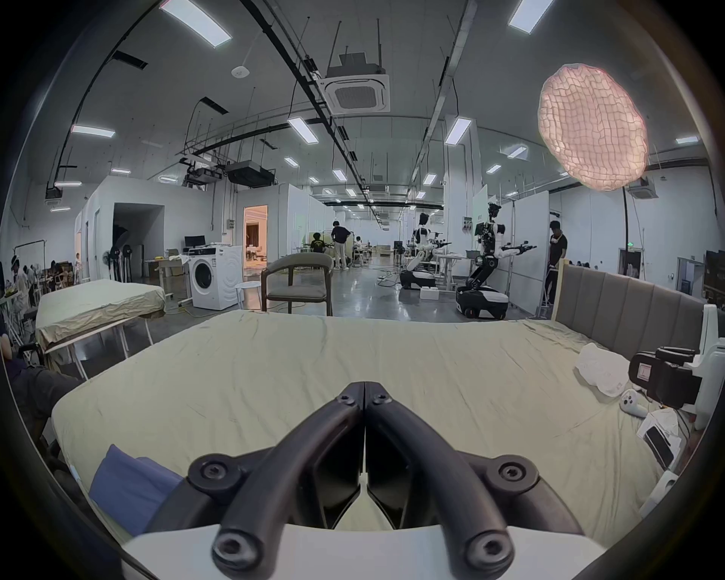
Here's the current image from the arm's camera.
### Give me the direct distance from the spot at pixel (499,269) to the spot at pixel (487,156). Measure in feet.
18.6 feet.

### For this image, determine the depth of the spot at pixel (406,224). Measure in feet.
25.2 feet.

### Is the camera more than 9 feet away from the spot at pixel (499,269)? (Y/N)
Y.

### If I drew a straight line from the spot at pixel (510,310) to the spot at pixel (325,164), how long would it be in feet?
27.2 feet.

